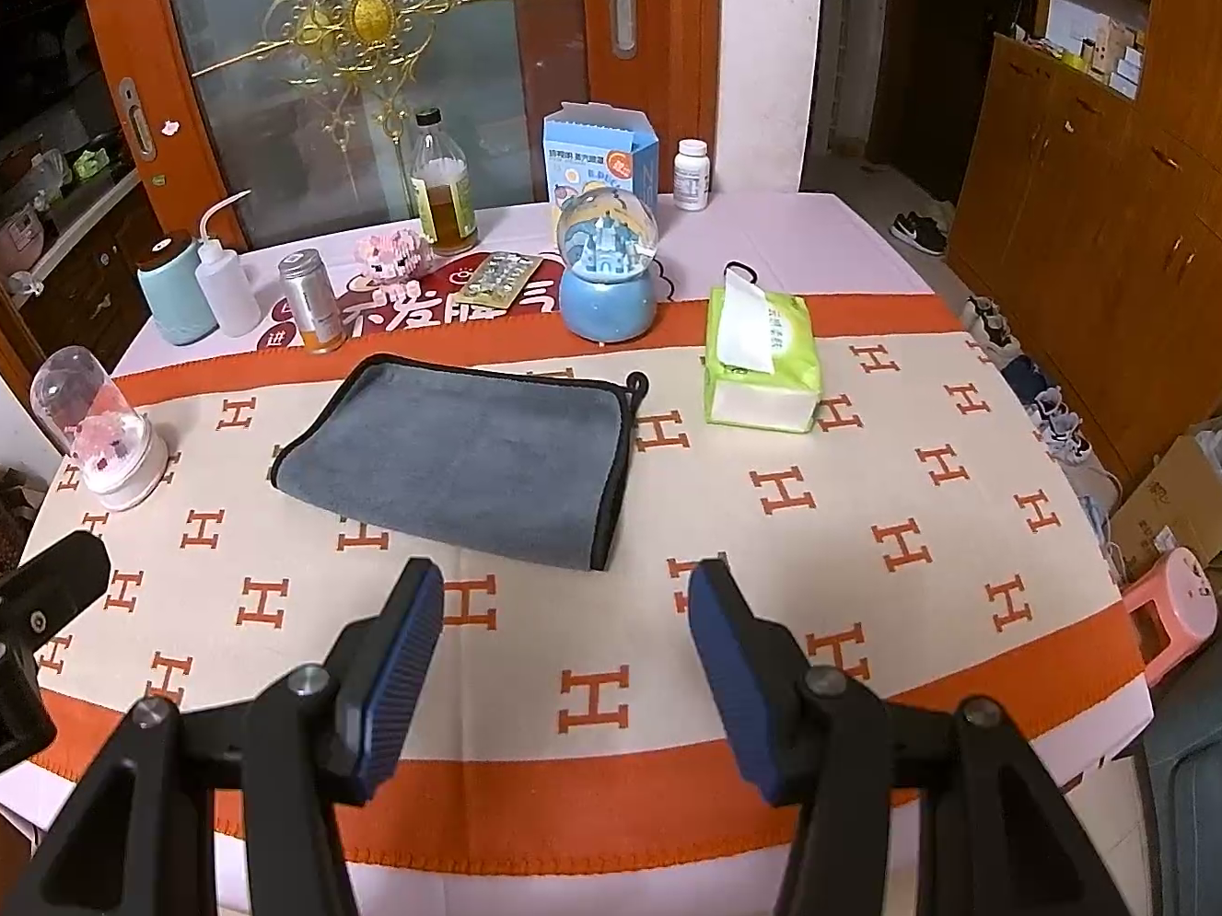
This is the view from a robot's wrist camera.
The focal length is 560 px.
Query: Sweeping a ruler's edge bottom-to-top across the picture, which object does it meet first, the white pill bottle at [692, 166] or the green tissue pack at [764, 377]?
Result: the green tissue pack
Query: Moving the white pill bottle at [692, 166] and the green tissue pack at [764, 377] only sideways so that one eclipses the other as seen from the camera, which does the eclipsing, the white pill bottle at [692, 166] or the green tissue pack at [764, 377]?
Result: the green tissue pack
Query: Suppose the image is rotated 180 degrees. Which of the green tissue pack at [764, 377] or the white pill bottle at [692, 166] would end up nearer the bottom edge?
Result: the white pill bottle
